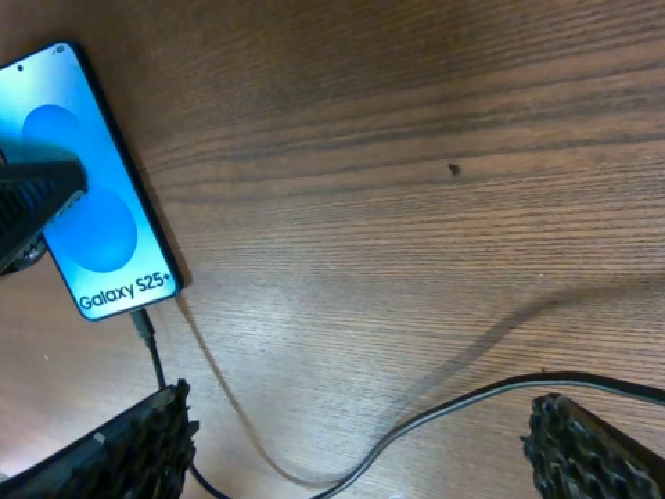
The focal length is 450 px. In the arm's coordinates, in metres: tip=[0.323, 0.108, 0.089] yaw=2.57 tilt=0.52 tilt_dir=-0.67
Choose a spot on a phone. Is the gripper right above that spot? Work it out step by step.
Phone: at (39, 99)
Going straight down, the gripper lands at: (490, 256)
Gap right in the image: about -0.268 m
Gap up in the image: about 0.050 m
Image right, in the arm's axes = (cos(yaw), sin(yaw)) = (cos(2.57), sin(2.57)) = (-0.841, 0.541)
Image up, in the arm's axes = (-sin(yaw), cos(yaw)) = (-0.541, -0.841)
Move = gap right * image right + gap up * image up = -0.268 * (-0.841, 0.541) + 0.050 * (-0.541, -0.841) = (0.198, -0.187) m
New position = tip + move = (0.323, 0.108) + (0.198, -0.187) = (0.521, -0.079) m
Length of the move = sqrt(0.198^2 + (-0.187)^2) = 0.272 m
Lined up (within 0.02 m)? 0.272 >= 0.02, so no
